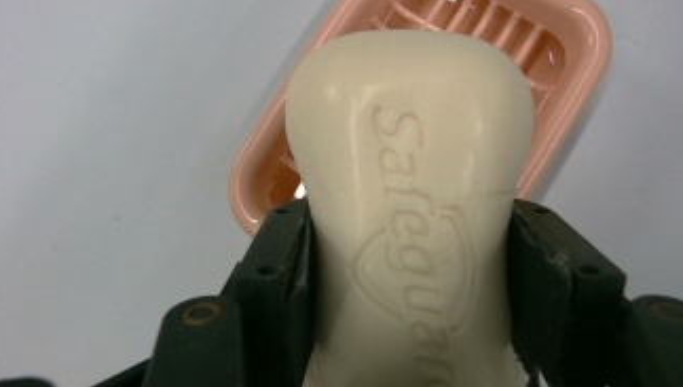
| farther object (the point at 161,108 | the pink soap dish at 565,75) | the point at 161,108 |
| which nearer the point at 442,366 or the point at 102,56 | the point at 442,366 |
| the point at 134,144 camera depth | 7.8 inches |
| range offset the point at 72,102 behind the point at 356,106 | 5.1 inches |
| the point at 83,286 depth from viewpoint | 7.7 inches |
| the pink soap dish at 565,75 to the point at 102,56 dist | 7.4 inches |
